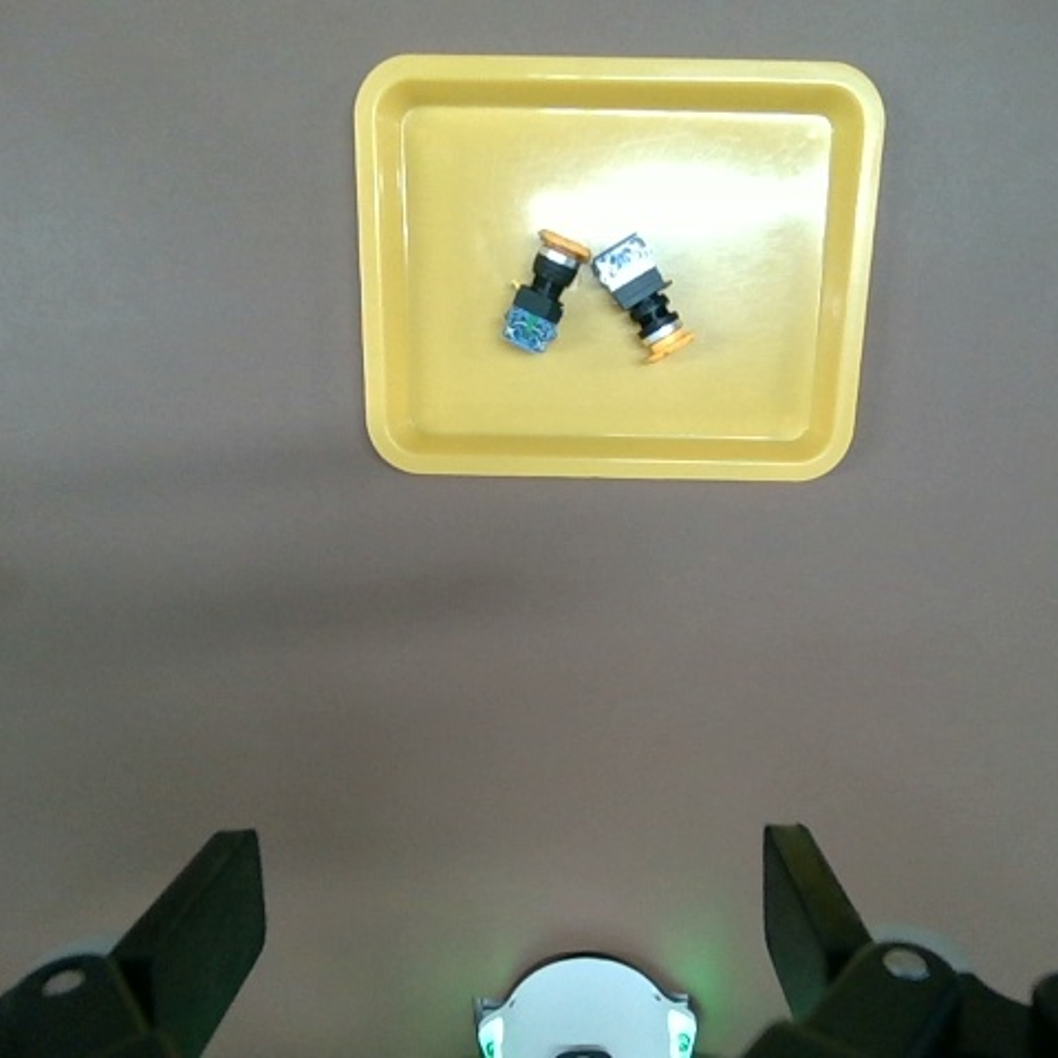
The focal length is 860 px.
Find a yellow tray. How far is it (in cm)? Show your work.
Pixel: (737, 166)
Edges: (361, 263), (866, 272)
Size in pixels = sqrt((866 - 361)^2 + (272 - 263)^2) = 505 px
Physical size: about 33.1 cm
Depth = focal length * physical size / size in pixels = 860 * 33.1 / 505 = 56.4 cm
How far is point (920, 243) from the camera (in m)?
0.572
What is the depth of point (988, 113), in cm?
55.0
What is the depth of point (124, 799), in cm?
69.6
